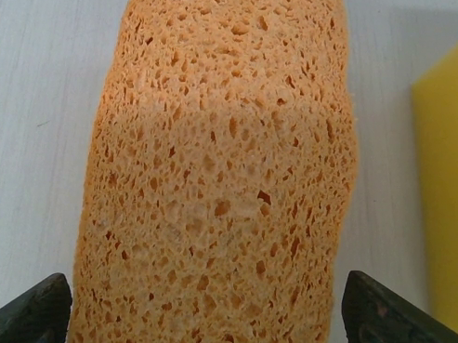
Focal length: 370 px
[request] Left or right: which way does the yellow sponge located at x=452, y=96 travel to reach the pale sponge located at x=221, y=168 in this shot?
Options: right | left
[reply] left
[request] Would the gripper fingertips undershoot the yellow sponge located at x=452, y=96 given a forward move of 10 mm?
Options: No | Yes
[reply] Yes
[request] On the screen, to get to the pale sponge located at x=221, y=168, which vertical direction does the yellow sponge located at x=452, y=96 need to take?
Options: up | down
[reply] down
